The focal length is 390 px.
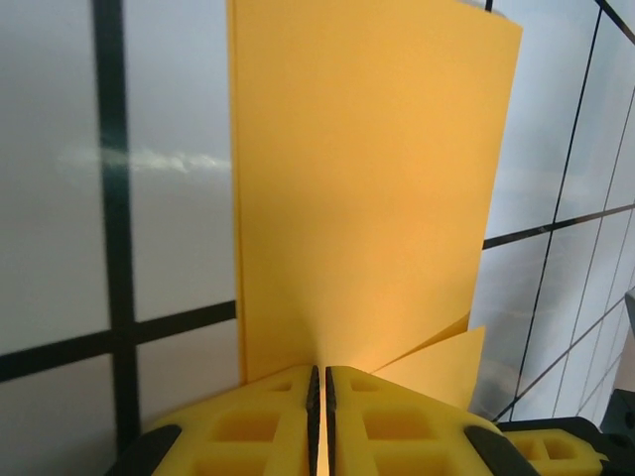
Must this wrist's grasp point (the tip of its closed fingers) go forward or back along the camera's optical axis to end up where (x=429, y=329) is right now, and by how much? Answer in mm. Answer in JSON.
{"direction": "forward", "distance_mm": 36}

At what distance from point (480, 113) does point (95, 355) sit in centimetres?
12.0

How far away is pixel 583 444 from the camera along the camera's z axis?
15.3 centimetres

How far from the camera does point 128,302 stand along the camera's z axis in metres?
0.062

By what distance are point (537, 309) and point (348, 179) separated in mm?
171

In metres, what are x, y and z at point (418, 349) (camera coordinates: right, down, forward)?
(0.033, 0.036, 0.128)

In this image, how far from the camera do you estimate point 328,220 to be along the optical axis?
0.087m

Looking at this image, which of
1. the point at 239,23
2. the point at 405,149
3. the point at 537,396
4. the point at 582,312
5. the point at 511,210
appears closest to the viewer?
the point at 239,23

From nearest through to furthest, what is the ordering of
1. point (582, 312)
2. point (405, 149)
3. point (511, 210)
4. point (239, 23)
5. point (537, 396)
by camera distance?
point (239, 23) < point (405, 149) < point (511, 210) < point (537, 396) < point (582, 312)

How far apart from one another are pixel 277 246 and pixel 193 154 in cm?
2.5

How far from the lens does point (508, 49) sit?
0.124m

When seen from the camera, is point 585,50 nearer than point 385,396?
No

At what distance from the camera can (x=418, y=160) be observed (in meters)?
0.105

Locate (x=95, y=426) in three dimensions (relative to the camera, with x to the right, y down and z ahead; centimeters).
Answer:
(-3.5, 3.0, 6.2)

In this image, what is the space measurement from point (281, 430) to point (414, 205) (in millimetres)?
69

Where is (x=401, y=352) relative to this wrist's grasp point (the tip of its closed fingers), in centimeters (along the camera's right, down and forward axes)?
(2.5, 0.0, 2.7)

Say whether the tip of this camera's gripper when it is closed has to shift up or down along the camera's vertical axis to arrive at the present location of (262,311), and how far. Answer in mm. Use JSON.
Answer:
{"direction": "up", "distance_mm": 20}

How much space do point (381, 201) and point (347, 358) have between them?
0.042 metres

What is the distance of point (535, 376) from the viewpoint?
23.7cm

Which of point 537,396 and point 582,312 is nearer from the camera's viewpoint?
point 537,396

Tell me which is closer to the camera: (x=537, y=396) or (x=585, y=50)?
(x=585, y=50)

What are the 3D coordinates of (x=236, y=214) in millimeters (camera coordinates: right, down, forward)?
(-14, -5, 71)

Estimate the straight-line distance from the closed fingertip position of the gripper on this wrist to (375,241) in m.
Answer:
0.037

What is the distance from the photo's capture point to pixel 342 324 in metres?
0.099

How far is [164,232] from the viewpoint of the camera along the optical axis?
2.48 inches

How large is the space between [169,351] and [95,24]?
2.00 inches

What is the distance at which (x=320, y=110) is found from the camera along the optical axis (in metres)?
0.079
